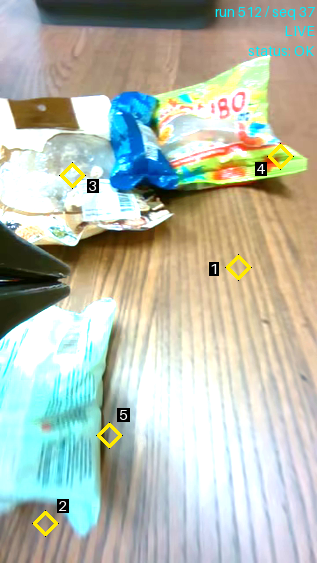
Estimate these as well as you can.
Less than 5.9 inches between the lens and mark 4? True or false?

False

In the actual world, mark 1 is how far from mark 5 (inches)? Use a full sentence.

A straight line from mark 1 to mark 5 would be 6.2 inches long.

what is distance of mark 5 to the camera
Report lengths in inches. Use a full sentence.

The distance from the camera to mark 5 comes out to 7.0 inches.

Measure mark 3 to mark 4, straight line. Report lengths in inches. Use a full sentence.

Taking depth into account, mark 3 and mark 4 are 7.4 inches apart.

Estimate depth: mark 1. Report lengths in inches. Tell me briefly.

The camera is separated from mark 1 by 9.5 inches.

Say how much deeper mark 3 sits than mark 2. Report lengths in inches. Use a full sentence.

The distance from the camera to mark 3 exceeds that to mark 2 by 3.7 inches.

